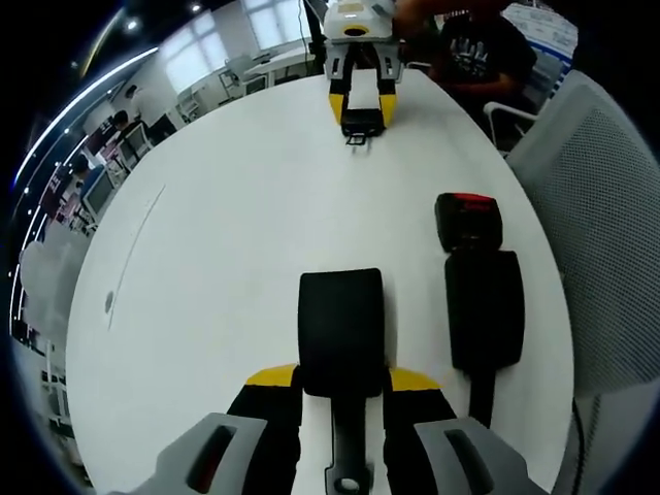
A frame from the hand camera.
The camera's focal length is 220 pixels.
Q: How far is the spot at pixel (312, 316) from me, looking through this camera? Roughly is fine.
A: approx. 12 centimeters
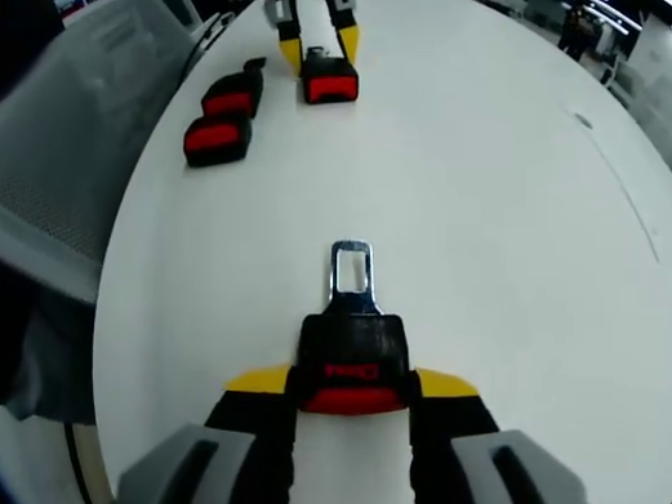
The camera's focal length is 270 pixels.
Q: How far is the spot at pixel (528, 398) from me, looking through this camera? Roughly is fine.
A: approx. 12 centimeters
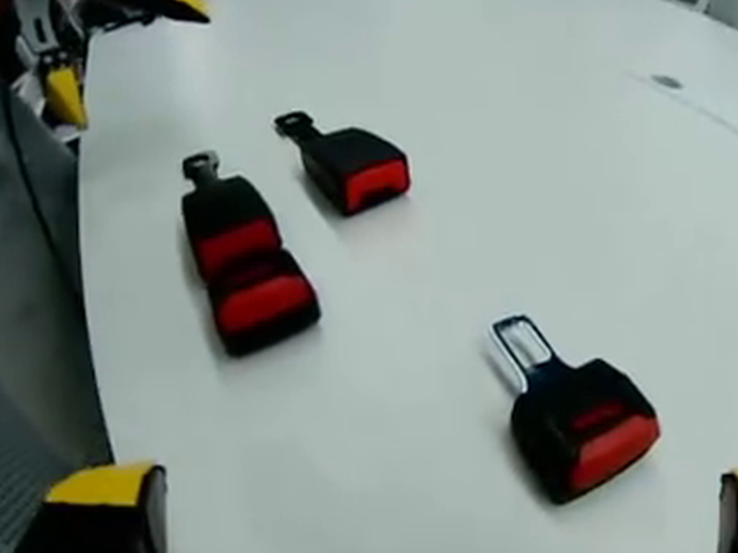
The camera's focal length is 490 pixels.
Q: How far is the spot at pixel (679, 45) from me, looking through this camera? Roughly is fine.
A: approx. 60 centimeters
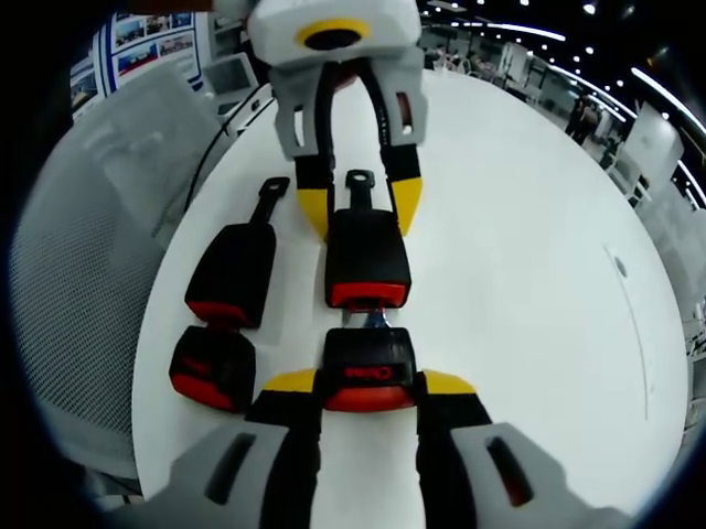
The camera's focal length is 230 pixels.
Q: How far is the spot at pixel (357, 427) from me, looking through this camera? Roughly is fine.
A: approx. 11 centimeters
